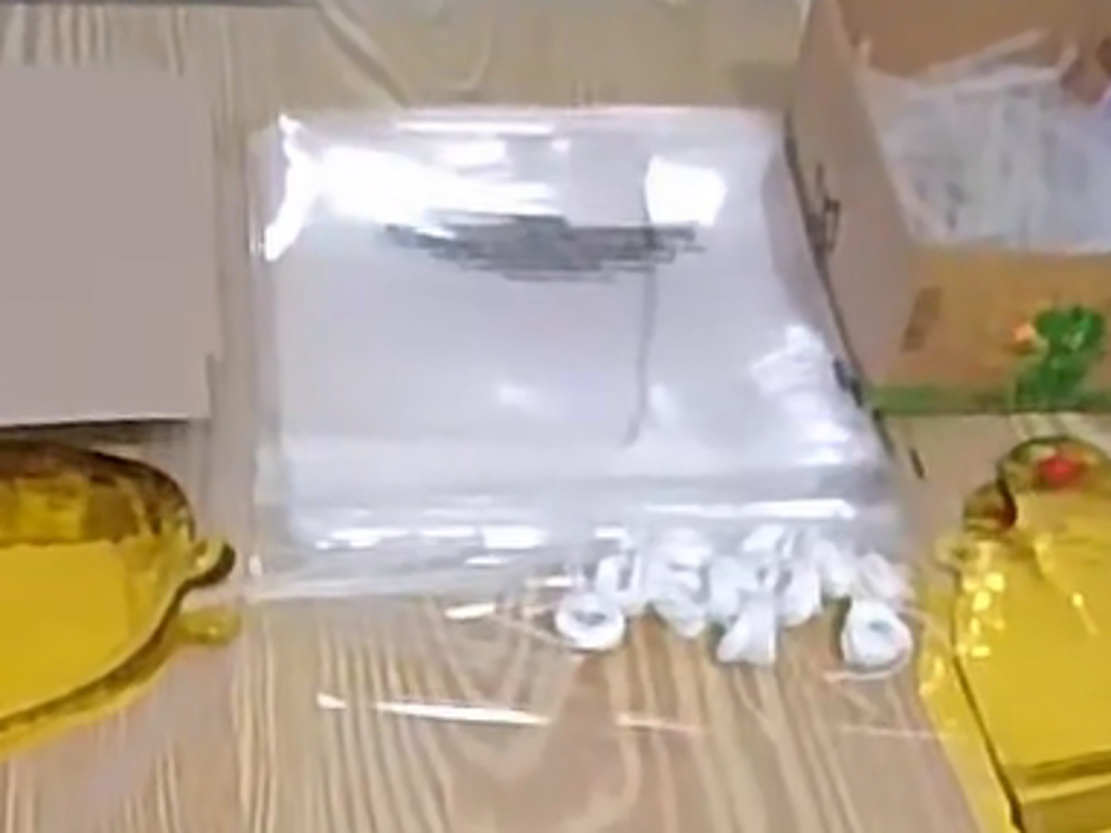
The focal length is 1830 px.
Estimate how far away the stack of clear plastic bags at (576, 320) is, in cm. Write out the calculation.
Edges: (257, 462), (891, 462)
Actual size ~ 22.6 cm
Size in the image = 891 - 257 = 634 px
Distance from the camera = focal length * actual size / size in the image = 1830 * 22.6 / 634 = 65.2 cm
